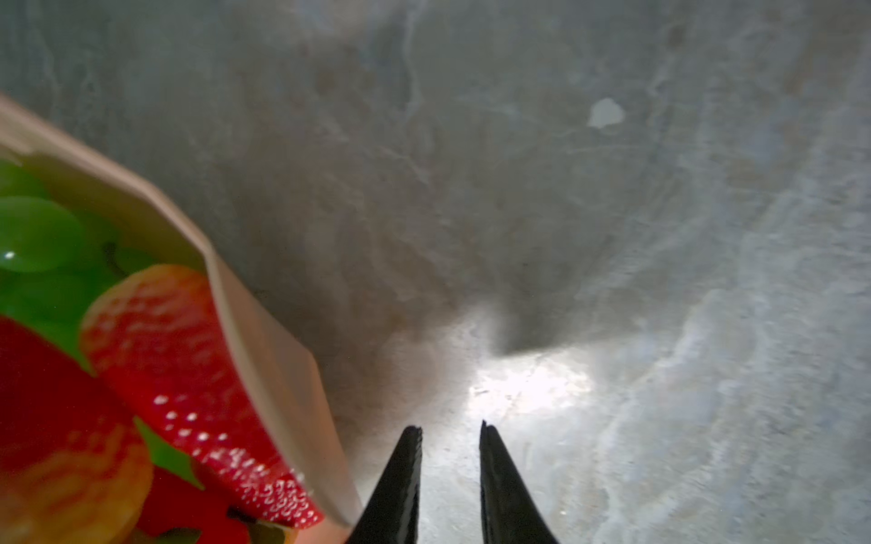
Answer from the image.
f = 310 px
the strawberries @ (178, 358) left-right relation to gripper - left
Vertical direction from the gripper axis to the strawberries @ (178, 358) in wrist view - up
